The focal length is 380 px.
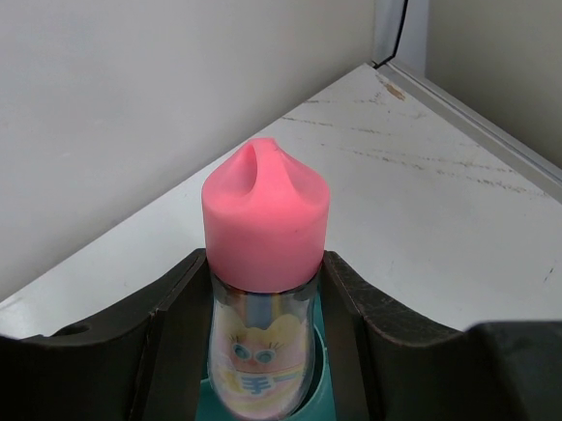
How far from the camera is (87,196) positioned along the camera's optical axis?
0.359 meters

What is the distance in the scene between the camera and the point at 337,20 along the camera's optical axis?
41.8 centimetres

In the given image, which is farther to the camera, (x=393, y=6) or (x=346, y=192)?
(x=393, y=6)

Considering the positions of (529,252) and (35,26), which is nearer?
(35,26)

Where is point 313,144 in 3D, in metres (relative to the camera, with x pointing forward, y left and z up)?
(0.408, -0.035, 0.071)

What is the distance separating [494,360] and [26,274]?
43.2cm

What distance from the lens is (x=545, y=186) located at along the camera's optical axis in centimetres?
36.2

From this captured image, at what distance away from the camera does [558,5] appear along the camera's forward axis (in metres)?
0.329

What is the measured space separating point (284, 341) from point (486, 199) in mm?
296

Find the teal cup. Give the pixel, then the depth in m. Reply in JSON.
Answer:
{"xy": [310, 406], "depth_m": 0.181}

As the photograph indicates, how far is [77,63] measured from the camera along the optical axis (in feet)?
0.924

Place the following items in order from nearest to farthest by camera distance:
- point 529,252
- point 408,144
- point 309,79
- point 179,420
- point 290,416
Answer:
1. point 179,420
2. point 290,416
3. point 529,252
4. point 408,144
5. point 309,79

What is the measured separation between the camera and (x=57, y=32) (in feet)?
0.858

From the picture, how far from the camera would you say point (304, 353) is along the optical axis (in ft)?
0.512

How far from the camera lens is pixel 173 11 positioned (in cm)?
30.2

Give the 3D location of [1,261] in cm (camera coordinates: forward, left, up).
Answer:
(34.5, 25.8, -4.7)

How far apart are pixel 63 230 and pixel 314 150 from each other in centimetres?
26.4

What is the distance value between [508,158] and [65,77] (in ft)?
1.341
